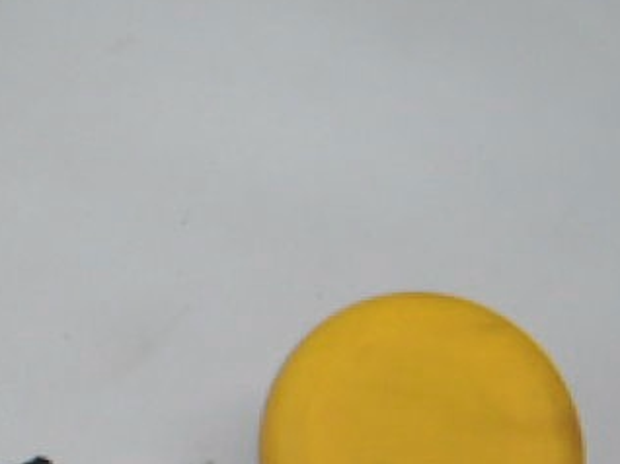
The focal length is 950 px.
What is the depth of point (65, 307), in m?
0.188
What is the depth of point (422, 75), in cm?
22.2
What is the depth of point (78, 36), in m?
0.215
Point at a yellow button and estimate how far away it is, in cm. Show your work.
Position in the image: (424, 435)
Edge pixels: (262, 458), (581, 458)
Apparent size = 581 - 262 = 319 px
Actual size ~ 3.7 cm
Depth = focal length * actual size / apparent size = 950 * 3.7 / 319 = 11.0 cm
